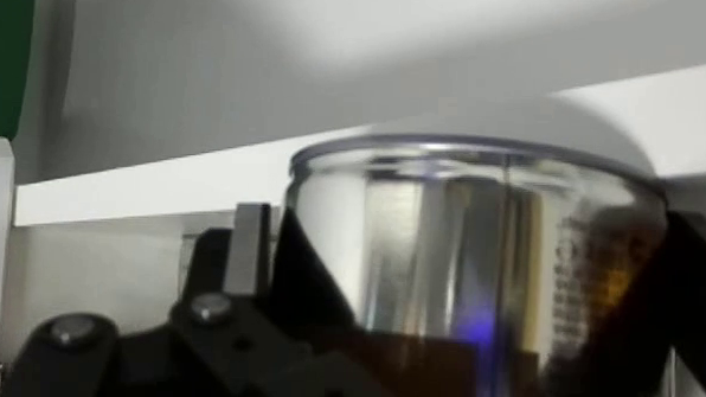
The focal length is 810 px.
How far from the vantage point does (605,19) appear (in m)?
0.454

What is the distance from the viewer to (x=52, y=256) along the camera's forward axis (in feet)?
1.184

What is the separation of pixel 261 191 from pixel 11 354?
191 millimetres

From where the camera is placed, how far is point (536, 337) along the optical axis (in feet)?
0.440

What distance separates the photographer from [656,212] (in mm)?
152

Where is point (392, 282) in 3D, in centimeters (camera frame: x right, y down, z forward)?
(0.6, 1.4, 13.7)

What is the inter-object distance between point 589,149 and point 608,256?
0.022 m

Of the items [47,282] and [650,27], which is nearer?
[47,282]

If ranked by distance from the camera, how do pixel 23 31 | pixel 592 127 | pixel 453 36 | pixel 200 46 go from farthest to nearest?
pixel 23 31
pixel 200 46
pixel 453 36
pixel 592 127

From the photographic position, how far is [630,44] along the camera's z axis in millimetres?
443

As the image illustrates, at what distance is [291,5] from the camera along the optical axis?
0.651 m

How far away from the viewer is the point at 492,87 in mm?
504

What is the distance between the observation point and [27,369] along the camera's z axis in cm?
10.6

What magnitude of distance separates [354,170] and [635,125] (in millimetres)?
50

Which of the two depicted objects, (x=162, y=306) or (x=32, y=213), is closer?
(x=32, y=213)

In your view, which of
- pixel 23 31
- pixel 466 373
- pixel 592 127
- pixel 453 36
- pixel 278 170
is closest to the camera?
pixel 466 373

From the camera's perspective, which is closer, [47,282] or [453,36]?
[47,282]

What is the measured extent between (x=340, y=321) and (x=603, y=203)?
0.049 m

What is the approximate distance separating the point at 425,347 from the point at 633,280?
0.039 m

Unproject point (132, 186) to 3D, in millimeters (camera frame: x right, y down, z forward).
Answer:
(-76, -4, 272)

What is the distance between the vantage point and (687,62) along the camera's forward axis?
16.57 inches

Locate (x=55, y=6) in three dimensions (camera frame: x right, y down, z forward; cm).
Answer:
(-37.4, -24.1, 97.8)
